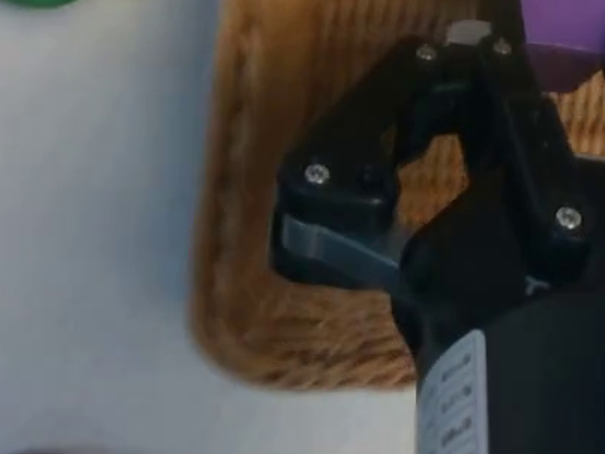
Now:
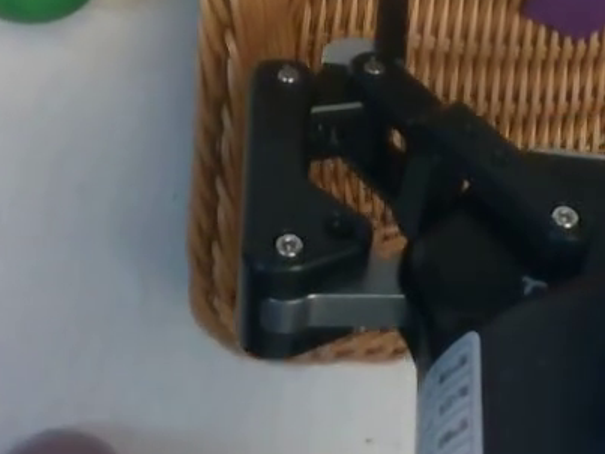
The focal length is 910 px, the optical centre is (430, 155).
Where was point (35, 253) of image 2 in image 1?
[26, 252]
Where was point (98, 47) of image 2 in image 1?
[104, 34]
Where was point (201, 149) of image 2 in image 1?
[220, 152]
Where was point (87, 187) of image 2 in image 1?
[85, 183]
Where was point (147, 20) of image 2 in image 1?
[159, 6]
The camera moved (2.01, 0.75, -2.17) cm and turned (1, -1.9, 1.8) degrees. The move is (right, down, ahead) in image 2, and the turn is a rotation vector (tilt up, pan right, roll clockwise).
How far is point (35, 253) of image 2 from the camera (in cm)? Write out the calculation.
Same point in image 1: (26, 252)
Lens distortion: small
Corrected for the turn = (26, 252) rotated by (-1, 1.9, -1.8) degrees = (64, 279)
Shift in x = 64 - 35 = 29 px
Pixels from centre = 64 - 430 = -366 px
Depth = (focal length × move right - pixels from centre × move ahead) / shift = (910 × 2.01 - (-366) × (-2.17)) / 29 = (1829.1 - 794.22) / 29 = 1034.88 / 29 = 35.7 cm
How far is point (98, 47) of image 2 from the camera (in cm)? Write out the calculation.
Same point in image 1: (104, 34)
Lens distortion: small
Corrected for the turn = (104, 34) rotated by (-1, 1.9, -1.8) degrees = (135, 61)
Shift in x = 135 - 98 = 37 px
Pixels from centre = 135 - 430 = -295 px
Depth = (focal length × move right - pixels from centre × move ahead) / shift = (910 × 2.01 - (-295) × (-2.17)) / 37 = (1829.1 - 640.15) / 37 = 1188.95 / 37 = 32.1 cm
